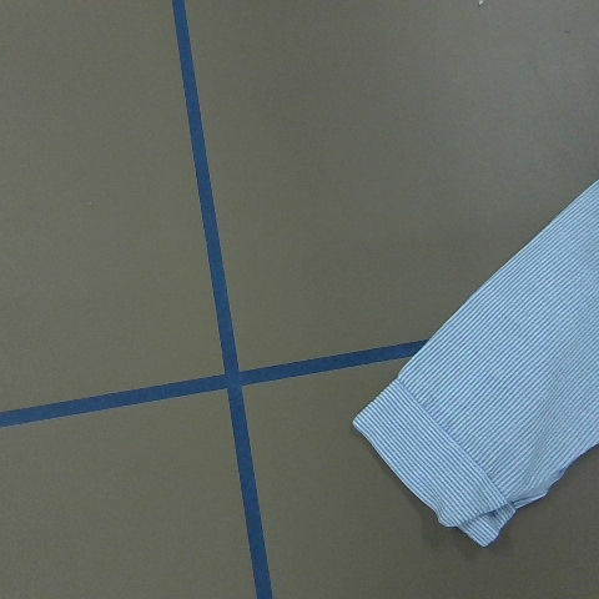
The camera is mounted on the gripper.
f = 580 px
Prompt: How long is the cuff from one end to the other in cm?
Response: 11.5

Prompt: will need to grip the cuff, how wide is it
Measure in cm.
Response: 4.3

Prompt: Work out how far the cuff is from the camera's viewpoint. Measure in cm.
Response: 38.7

